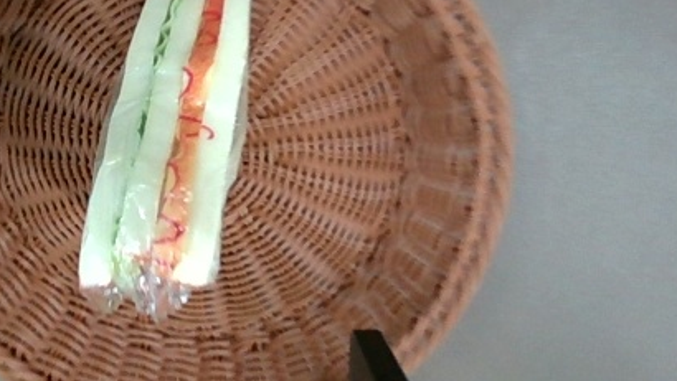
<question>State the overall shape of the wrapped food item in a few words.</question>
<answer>Long and narrow, roughly rectangular</answer>
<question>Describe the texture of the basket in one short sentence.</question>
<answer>The basket has a woven, wicker-like texture with strands radiating out from its middle.</answer>
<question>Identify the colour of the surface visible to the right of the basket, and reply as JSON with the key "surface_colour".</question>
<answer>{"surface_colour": "grey"}</answer>
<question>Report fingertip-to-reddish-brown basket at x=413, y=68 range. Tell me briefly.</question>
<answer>About 0.191 m.</answer>
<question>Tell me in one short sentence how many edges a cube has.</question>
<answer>A cube has twelve edges.</answer>
